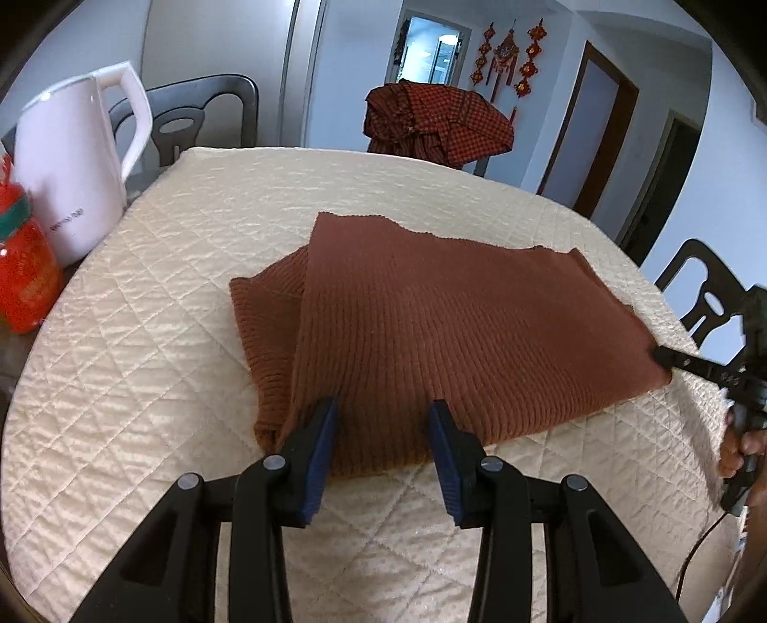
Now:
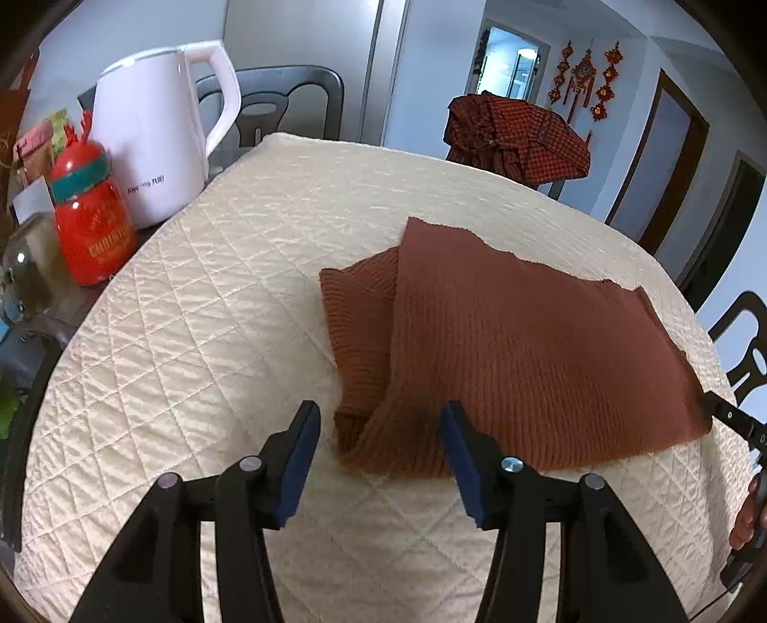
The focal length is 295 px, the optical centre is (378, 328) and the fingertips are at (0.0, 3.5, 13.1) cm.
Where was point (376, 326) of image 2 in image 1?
[285, 330]
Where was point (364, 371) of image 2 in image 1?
[274, 381]
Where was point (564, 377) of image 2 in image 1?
[499, 349]
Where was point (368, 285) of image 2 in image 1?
[278, 289]
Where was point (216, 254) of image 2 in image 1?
[135, 281]
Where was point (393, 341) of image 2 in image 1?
[299, 343]
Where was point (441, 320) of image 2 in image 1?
[352, 312]
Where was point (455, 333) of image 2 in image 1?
[367, 324]
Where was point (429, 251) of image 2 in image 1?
[339, 244]
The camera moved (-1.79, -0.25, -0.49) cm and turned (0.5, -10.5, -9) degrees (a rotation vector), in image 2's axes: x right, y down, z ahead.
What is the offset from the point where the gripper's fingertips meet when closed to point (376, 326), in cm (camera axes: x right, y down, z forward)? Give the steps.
In image 1: (285, 330)
Lens distortion: small
Without the rotation = (285, 330) rotated by (-0.5, 10.5, 9) degrees = (342, 323)
Parallax in x = 342 - 376 = -34 px
Pixels from centre = 342 - 378 = -36 px
Depth = (focal length * move right - pixels from centre * move ahead) / parallax = (295 * (-1.79) - (-36) * (-0.49)) / (-34) = (-528.05 - 17.64) / (-34) = -545.69 / (-34) = 16.0 cm
Right of the camera = (x - centre x) * depth / focal length = (376 - 378) * 16.0 / 295 = -0.1 cm
Down from the camera = (y - centre y) * depth / focal length = (326 - 328) * 16.0 / 295 = -0.1 cm
Offset = (right, down, depth) - fingertips = (-0.1, -0.1, 16.0) - (0.0, 3.5, 13.1) = (-0.1, -3.6, 2.9) cm
Between the fingers? no
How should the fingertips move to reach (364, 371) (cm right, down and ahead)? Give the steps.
In image 1: (274, 381)
Lens distortion: too large to triangulate
Depth ≈ 13.6 cm
Right of the camera = (x - centre x) * depth / focal length = (364 - 378) * 13.6 / 295 = -0.6 cm
Down from the camera = (y - centre y) * depth / focal length = (371 - 328) * 13.6 / 295 = 2.0 cm
Offset = (right, down, depth) - fingertips = (-0.6, 2.0, 13.6) - (0.0, 3.5, 13.1) = (-0.6, -1.5, 0.5) cm
Between the fingers? maybe
